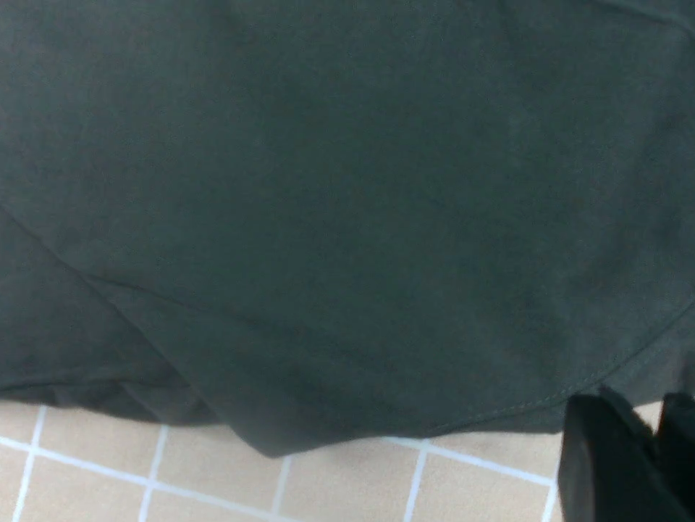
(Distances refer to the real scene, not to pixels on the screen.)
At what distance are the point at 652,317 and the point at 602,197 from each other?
46 millimetres

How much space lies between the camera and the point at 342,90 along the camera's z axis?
0.25 metres

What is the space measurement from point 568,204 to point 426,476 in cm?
11.2

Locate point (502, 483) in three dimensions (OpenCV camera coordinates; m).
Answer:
(0.056, 0.080, 0.232)

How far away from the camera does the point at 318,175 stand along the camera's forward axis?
0.815 feet

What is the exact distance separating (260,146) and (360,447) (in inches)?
4.67

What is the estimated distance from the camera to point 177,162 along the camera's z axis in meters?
0.26

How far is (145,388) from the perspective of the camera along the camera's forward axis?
0.819 ft

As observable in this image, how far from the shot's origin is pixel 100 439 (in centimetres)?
25.5

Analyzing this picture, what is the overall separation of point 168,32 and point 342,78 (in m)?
0.07

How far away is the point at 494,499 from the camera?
23.2 centimetres

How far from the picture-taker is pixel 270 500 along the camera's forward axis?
0.800ft

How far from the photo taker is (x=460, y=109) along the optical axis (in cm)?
24.3

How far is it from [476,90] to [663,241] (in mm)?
87

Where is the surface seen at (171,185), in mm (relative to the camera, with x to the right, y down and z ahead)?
(-67, -28, 256)

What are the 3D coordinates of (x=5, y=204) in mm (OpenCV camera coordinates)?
(-132, -22, 264)

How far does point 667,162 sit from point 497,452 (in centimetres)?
12.1

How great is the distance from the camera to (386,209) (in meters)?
0.24
